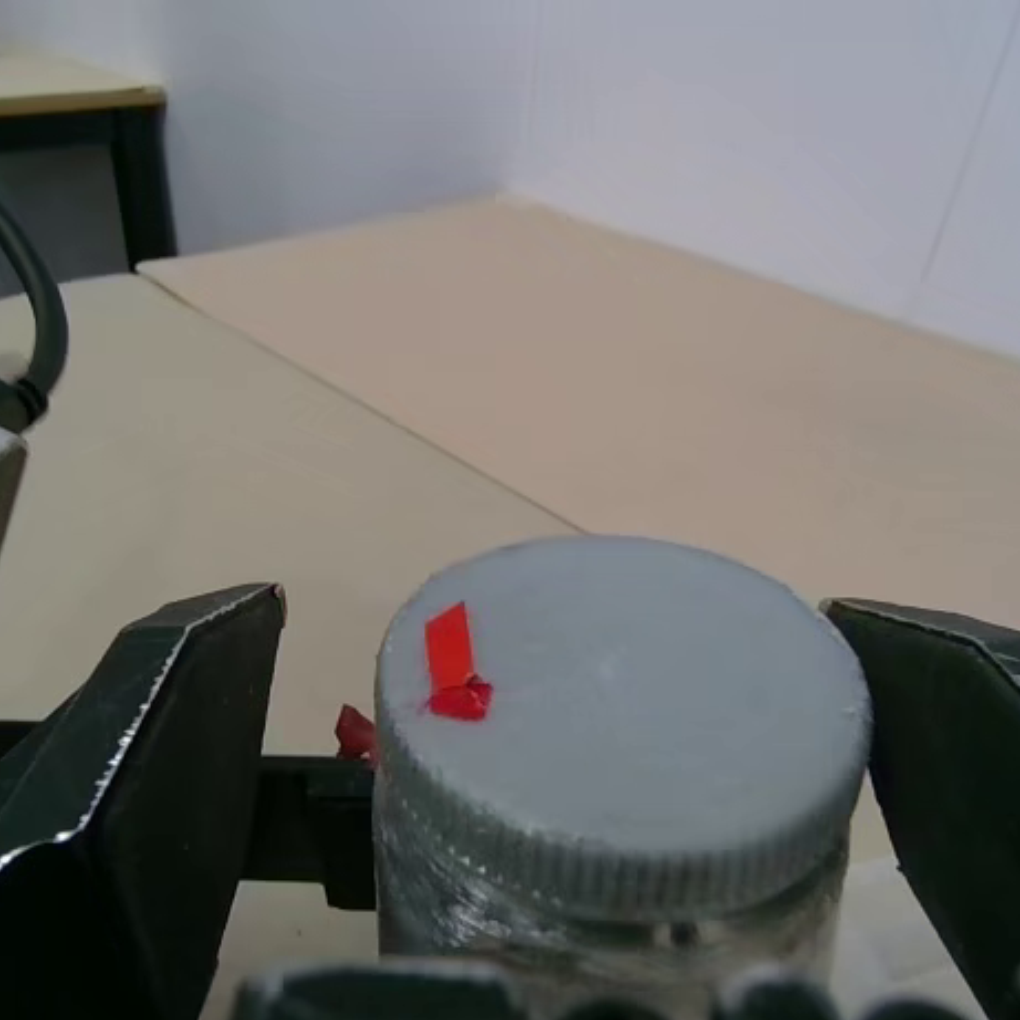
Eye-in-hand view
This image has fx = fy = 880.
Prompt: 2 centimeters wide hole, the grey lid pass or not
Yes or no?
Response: no

